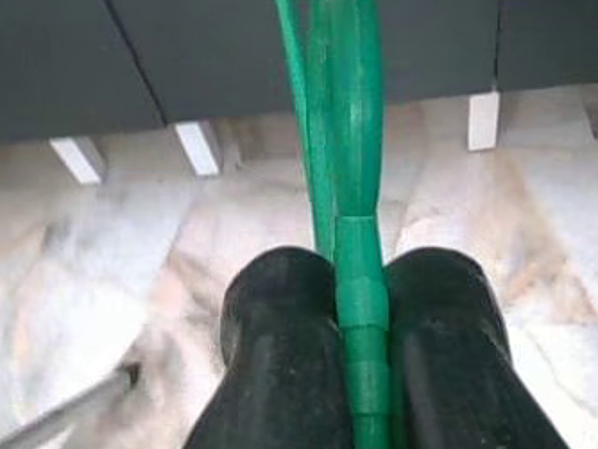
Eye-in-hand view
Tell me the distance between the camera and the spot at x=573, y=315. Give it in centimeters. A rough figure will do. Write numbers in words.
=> eighty-six centimetres
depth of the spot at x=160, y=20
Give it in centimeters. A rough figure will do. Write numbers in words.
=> seventy-three centimetres
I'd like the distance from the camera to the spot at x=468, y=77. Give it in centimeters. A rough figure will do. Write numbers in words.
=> seventy-nine centimetres
